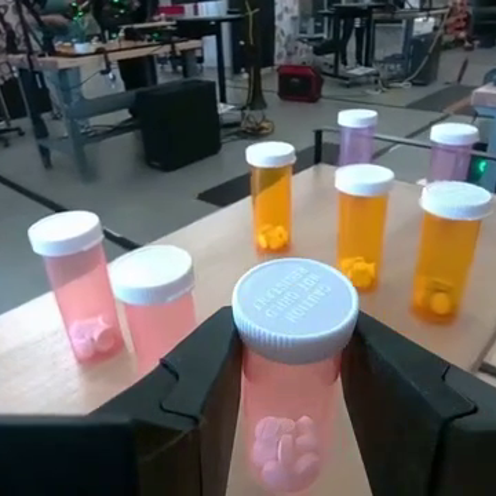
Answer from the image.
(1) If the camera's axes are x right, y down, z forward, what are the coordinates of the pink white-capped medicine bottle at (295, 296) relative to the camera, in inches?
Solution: (0.3, 0.4, 3.8)
